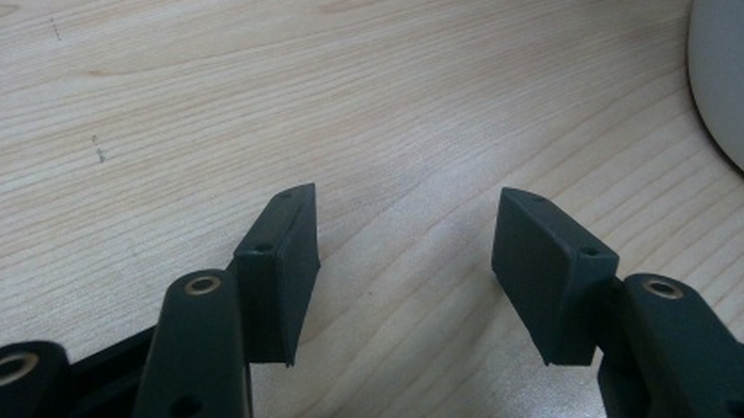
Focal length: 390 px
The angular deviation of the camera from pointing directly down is 29°.
